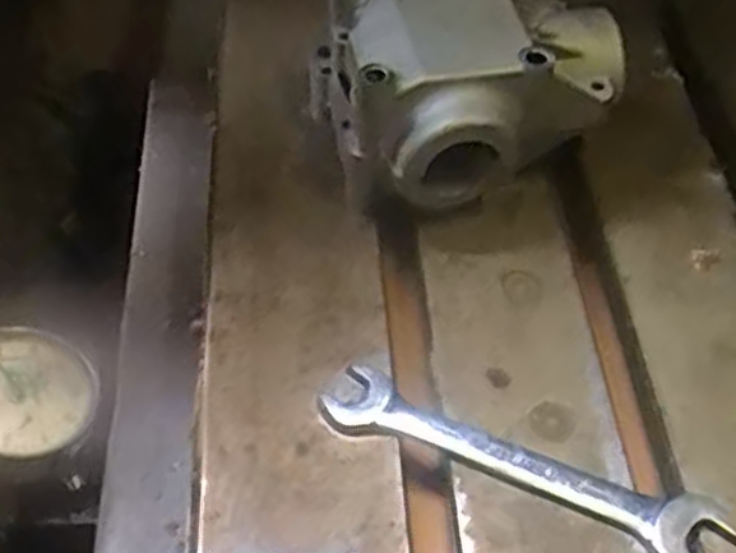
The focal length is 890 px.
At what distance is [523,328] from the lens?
1.441 feet

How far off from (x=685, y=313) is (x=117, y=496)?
306 millimetres

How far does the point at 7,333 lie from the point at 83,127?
1143mm

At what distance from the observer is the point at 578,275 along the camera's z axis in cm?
46.2

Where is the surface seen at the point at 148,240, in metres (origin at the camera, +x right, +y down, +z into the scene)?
(-0.144, -0.023, 0.582)

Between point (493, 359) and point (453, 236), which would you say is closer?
point (493, 359)

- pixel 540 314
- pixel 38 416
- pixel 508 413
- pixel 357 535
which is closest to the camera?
pixel 38 416

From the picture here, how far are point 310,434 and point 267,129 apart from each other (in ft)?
0.687

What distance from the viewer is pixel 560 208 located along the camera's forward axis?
49.1 cm

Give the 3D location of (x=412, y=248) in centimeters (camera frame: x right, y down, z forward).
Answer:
(2.4, -1.5, 46.9)

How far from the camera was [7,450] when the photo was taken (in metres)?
0.308

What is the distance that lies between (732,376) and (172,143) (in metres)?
0.413

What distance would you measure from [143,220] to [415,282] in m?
0.228

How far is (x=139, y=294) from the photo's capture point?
55.3cm

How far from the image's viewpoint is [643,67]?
0.575m

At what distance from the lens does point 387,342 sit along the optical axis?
428mm

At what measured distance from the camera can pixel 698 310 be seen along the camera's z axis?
0.438 metres

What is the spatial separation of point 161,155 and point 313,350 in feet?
0.884

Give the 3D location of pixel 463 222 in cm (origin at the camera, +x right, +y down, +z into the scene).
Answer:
(5.2, -2.9, 48.6)

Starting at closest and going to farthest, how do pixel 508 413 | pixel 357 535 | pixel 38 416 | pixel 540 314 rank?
pixel 38 416
pixel 357 535
pixel 508 413
pixel 540 314

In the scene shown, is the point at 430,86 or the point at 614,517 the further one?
the point at 430,86

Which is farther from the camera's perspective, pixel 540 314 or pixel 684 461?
pixel 540 314

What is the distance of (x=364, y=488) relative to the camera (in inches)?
14.89
